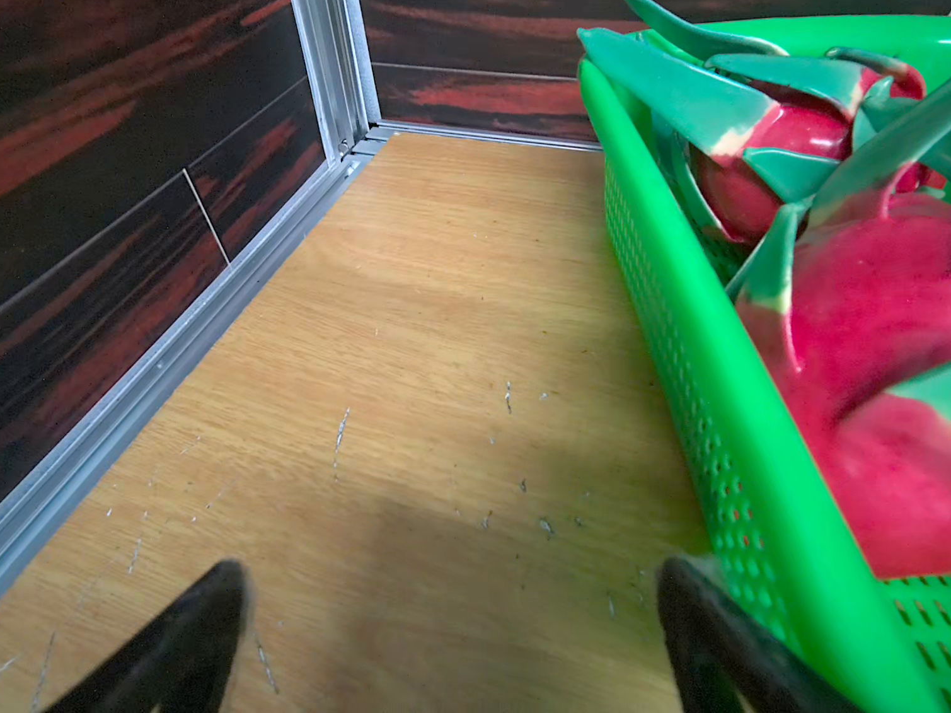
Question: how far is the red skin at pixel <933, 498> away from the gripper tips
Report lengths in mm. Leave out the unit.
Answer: 120

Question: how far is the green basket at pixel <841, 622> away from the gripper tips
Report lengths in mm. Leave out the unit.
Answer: 70

